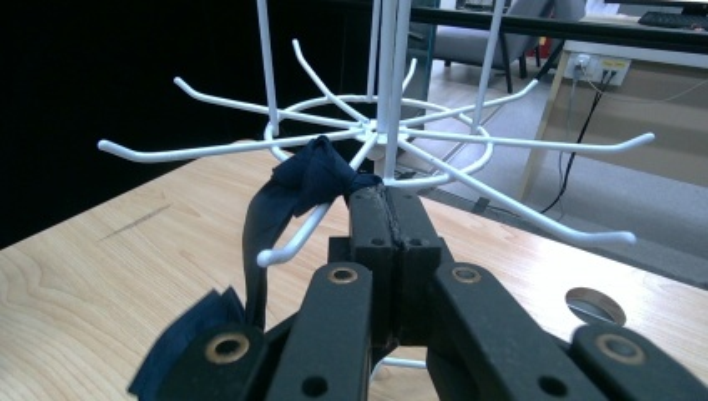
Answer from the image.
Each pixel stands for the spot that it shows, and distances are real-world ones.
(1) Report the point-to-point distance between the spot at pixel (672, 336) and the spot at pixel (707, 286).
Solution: Approximately 1.332 m.
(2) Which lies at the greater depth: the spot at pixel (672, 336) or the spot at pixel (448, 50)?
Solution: The spot at pixel (448, 50).
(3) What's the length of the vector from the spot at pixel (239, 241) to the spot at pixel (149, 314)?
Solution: Approximately 0.114 m.
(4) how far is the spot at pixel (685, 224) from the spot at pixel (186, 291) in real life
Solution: Approximately 1.965 m.
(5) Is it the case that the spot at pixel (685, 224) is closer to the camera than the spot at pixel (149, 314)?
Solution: Nope.
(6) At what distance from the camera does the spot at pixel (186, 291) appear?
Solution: Approximately 0.343 m.
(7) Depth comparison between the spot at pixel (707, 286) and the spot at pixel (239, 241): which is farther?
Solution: The spot at pixel (707, 286).
